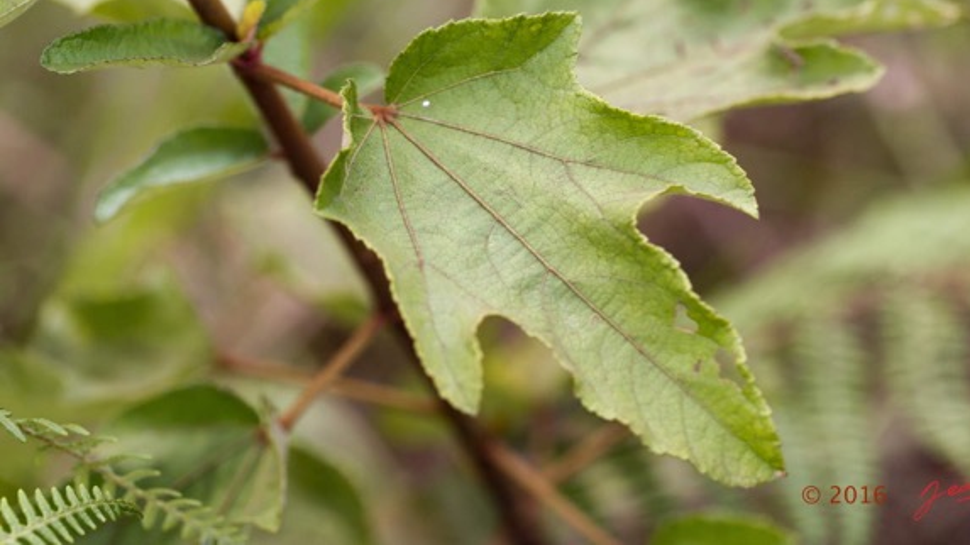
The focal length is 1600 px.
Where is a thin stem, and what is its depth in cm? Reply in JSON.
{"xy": [334, 386], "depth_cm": 29.5}
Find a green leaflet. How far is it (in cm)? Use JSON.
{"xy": [703, 17], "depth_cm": 28.7}
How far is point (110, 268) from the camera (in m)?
0.42
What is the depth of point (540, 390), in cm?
35.9
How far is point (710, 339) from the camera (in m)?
0.23
